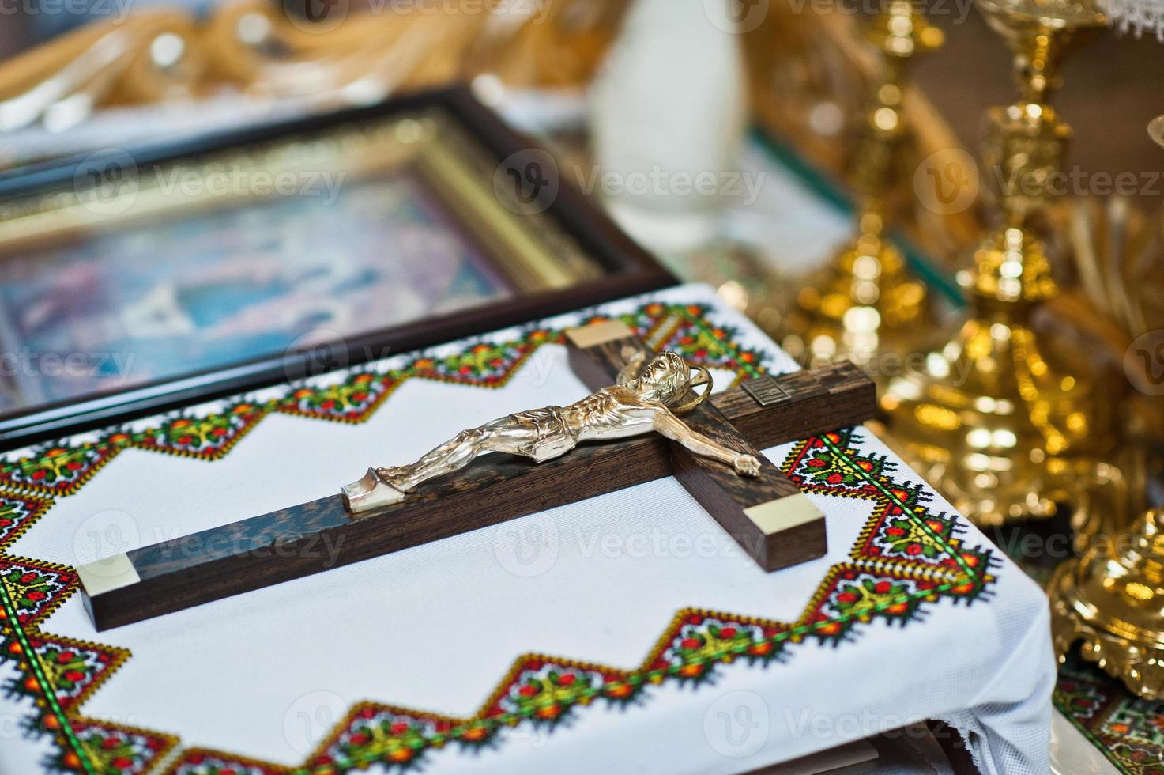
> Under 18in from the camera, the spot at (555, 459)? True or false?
False
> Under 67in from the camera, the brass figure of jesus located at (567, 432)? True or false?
True
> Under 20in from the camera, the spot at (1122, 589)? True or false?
False
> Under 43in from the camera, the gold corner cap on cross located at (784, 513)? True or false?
True
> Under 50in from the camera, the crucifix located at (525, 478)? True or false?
True
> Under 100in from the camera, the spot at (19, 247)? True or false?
True
